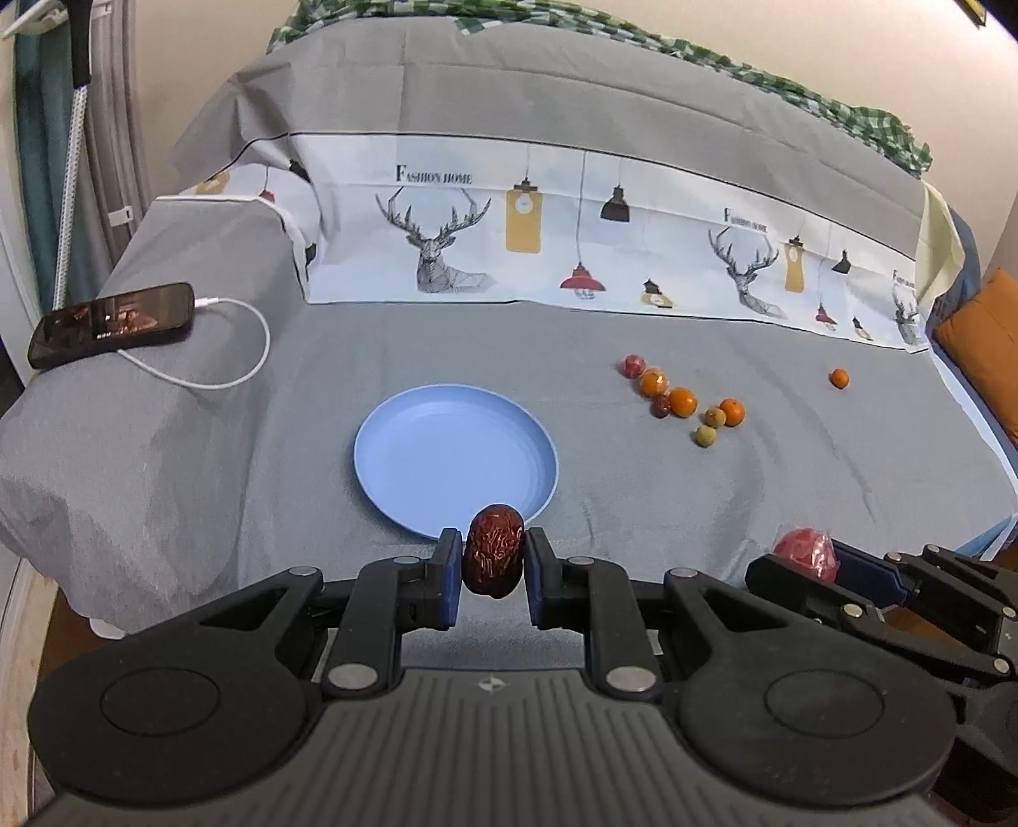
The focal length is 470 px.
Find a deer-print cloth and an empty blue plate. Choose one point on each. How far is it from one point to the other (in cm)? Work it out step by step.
Deer-print cloth: at (572, 242), depth ≈ 77.0 cm
Empty blue plate: at (445, 445), depth ≈ 48.3 cm
Offset in the image plane ≈ 38.4 cm
Depth offset = 77.0 - 48.3 = 28.7 cm
Total distance = sqrt(offset in the image plane^2 + depth offset^2) = sqrt(38.4^2 + 28.7^2) = 47.9 cm
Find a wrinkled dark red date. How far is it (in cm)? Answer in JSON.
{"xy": [495, 553], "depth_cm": 13.5}
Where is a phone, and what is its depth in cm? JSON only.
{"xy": [111, 324], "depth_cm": 29.1}
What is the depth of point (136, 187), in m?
0.72
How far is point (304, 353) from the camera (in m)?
0.56
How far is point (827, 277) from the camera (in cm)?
86.0
